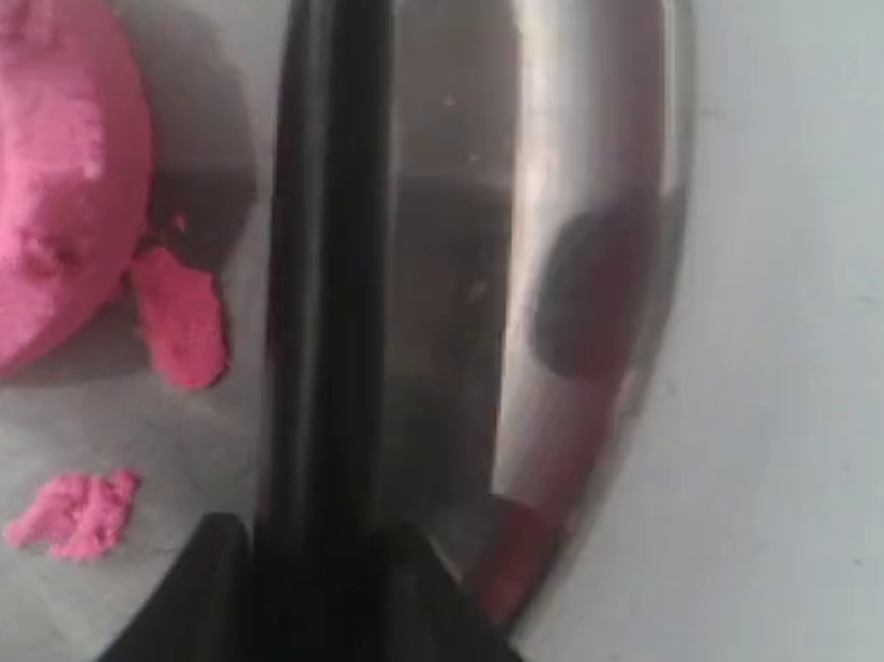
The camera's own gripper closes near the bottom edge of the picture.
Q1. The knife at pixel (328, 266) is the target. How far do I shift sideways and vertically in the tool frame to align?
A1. 0.1 cm right / 4.7 cm up.

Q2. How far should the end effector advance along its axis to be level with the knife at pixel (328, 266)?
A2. 0.6 cm.

